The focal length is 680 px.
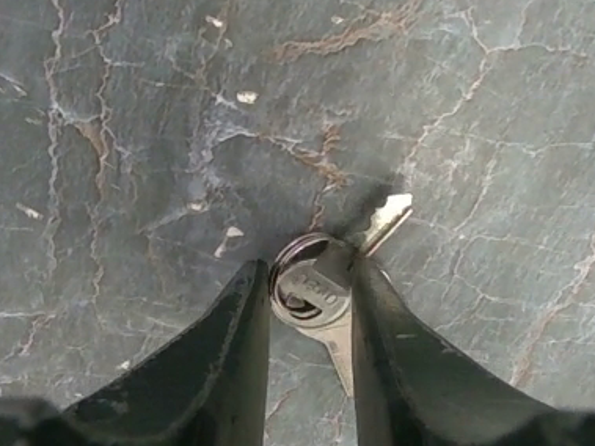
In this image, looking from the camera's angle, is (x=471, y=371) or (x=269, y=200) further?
(x=269, y=200)

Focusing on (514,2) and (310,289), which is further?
(310,289)

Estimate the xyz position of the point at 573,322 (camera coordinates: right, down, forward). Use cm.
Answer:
(6.8, 2.4, 16.5)

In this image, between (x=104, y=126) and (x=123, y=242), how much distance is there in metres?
0.028

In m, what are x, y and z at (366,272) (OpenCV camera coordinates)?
(0.013, 0.009, 0.132)

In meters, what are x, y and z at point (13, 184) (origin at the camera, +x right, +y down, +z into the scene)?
(-0.059, -0.008, 0.144)

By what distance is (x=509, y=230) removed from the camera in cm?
15.1

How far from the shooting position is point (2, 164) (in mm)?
141

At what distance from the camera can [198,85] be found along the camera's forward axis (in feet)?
0.436

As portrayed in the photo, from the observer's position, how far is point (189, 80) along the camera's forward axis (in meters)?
0.132

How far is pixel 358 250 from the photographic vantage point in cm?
15.2

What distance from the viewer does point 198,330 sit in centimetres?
10.3

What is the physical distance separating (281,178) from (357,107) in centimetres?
2.2

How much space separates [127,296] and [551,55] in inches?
4.16

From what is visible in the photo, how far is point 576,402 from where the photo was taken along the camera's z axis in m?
0.179

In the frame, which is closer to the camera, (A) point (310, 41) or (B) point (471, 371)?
(B) point (471, 371)

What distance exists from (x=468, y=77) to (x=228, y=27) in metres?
0.048

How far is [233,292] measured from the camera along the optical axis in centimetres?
12.2

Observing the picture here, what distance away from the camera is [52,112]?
135mm

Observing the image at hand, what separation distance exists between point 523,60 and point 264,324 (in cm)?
7.4

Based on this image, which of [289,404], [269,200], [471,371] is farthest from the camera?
[289,404]

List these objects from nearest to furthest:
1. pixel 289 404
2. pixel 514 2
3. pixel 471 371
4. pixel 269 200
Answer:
pixel 471 371 < pixel 514 2 < pixel 269 200 < pixel 289 404

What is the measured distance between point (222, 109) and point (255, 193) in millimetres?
20
